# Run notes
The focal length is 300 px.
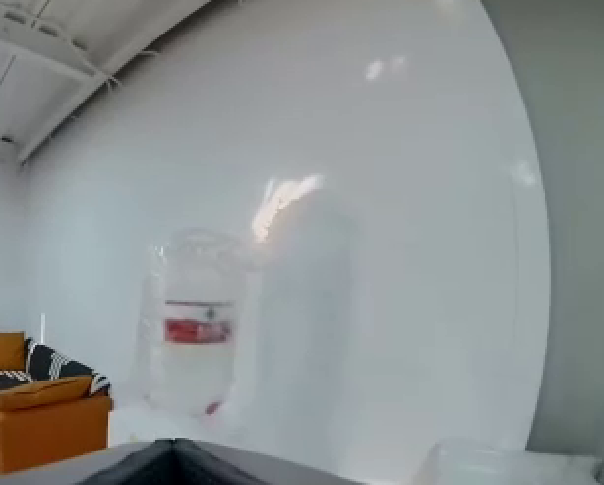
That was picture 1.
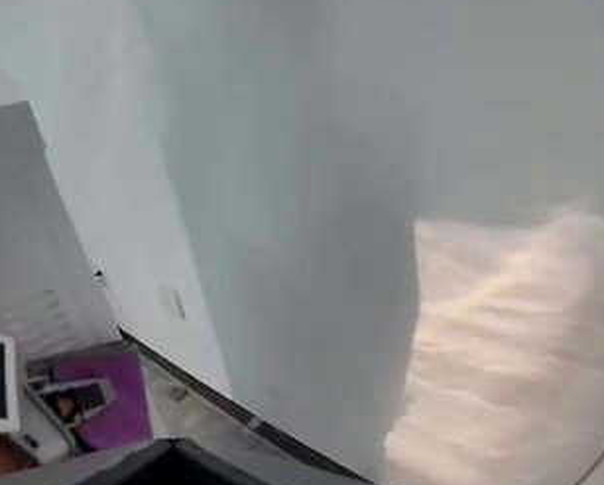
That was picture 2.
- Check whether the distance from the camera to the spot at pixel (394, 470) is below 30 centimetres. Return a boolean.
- false
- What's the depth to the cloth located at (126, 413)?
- ~21.6 centimetres
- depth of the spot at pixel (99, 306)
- ~24.4 centimetres
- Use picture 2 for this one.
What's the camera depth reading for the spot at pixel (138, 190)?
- ~58.8 centimetres
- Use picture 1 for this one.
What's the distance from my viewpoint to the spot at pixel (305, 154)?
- ~112.4 centimetres
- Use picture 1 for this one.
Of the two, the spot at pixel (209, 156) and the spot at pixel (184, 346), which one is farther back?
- the spot at pixel (209, 156)
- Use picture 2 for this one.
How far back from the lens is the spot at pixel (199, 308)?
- ~64.2 centimetres
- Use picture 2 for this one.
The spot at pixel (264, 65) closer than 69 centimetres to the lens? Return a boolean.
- true
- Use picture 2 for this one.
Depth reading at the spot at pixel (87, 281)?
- ~23.3 centimetres
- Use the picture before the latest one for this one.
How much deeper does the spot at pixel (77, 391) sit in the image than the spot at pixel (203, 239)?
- ~46.0 centimetres
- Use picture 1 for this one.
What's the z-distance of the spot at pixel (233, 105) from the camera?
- ~130.8 centimetres
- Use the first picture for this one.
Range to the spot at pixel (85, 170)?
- ~182.9 centimetres
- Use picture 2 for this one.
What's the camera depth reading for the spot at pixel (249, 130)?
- ~40.0 centimetres
